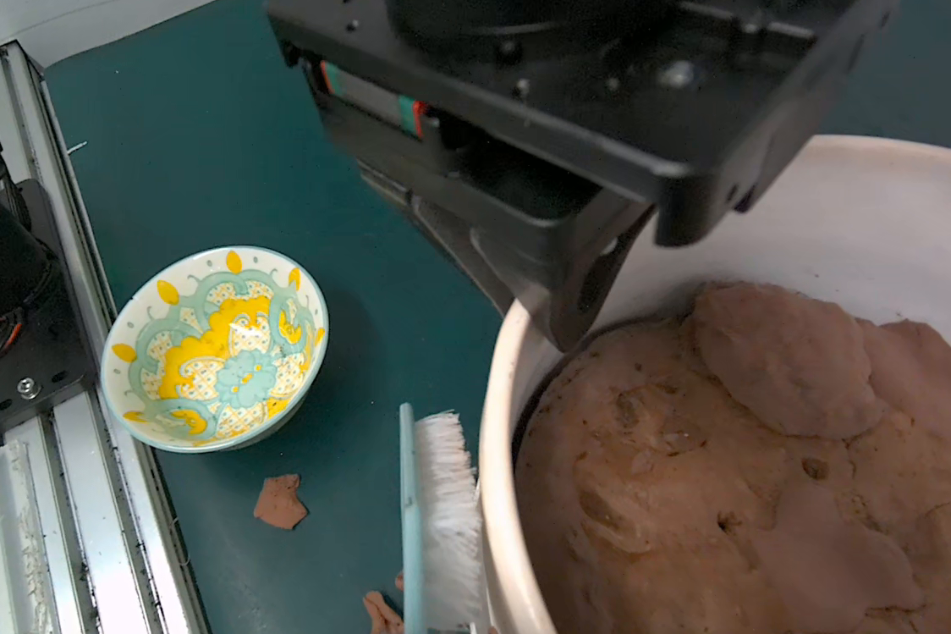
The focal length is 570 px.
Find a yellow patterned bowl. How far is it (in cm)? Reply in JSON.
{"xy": [215, 345], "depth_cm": 37.4}
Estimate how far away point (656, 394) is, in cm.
21.2
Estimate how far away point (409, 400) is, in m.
0.350
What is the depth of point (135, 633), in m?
0.299
